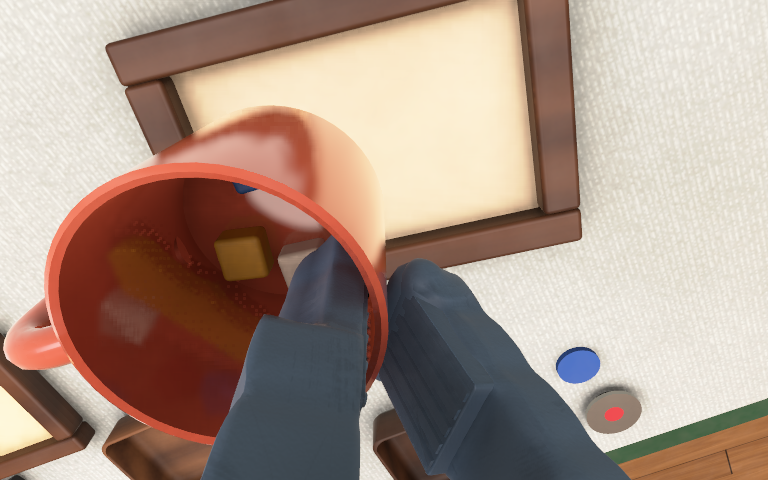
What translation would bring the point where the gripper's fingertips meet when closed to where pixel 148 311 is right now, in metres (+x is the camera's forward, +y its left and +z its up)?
(-0.008, 0.059, -0.010)

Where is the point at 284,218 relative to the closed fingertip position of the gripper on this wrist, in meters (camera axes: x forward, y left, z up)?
(0.021, 0.026, 0.018)

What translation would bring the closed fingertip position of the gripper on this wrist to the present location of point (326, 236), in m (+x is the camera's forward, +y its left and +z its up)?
(0.024, 0.012, 0.012)

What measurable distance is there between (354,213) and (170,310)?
0.246ft

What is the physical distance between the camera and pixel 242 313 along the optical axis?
0.559 feet

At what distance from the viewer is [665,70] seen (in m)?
0.266

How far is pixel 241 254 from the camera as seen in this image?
0.165 meters

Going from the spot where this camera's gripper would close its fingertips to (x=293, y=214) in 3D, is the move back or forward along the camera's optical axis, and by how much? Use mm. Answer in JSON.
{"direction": "forward", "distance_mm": 21}

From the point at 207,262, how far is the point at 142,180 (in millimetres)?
86

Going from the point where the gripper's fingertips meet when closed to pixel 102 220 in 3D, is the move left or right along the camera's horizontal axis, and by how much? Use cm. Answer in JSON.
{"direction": "left", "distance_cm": 5.7}

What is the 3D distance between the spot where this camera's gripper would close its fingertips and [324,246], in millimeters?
19

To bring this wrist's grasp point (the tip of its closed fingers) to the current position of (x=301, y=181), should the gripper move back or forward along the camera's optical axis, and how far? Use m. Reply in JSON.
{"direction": "back", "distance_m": 0.048}

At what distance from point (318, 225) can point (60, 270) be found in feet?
0.269

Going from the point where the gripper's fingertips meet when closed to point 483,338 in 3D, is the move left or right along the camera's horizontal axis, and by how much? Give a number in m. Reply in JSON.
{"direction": "right", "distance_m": 0.031}

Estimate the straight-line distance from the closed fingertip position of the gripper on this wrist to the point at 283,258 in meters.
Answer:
0.031

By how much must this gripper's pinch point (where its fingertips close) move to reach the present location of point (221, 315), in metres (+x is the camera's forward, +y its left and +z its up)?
(0.015, 0.046, -0.014)

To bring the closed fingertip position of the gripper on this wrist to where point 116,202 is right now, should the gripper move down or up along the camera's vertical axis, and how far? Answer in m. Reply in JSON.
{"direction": "up", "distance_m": 0.020}

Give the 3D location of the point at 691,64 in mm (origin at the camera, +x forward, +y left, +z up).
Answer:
(265, -164, 94)

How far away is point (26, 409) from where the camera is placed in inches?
13.45

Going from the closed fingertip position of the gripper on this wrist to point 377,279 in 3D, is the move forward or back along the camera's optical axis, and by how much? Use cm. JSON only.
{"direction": "back", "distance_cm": 4.5}
